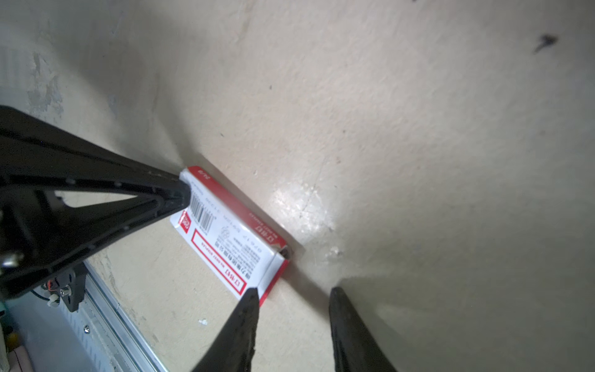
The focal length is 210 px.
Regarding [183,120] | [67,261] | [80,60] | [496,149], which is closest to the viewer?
[496,149]

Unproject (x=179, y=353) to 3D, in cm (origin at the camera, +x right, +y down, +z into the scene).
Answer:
(-9.3, 12.9, 16.9)

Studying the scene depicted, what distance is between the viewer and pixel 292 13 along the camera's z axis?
8.8 cm

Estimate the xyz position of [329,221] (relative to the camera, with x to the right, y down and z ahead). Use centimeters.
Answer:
(1.6, 1.6, 9.4)

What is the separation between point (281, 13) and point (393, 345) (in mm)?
141

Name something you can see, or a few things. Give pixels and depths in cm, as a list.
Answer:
- table (418, 161): 7.5 cm

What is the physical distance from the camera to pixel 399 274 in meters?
0.08

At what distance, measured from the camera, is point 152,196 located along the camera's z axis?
109mm

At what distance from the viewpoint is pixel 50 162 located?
0.08 m

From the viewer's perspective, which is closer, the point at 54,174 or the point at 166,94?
the point at 54,174

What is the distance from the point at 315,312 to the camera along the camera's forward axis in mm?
104

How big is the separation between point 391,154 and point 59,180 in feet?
0.43

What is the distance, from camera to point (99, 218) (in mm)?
110

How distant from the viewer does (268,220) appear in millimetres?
109

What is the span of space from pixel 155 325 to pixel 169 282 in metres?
0.05

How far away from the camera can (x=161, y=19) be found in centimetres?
12.5

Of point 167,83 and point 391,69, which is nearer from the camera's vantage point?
point 391,69

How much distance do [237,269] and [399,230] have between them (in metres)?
0.08
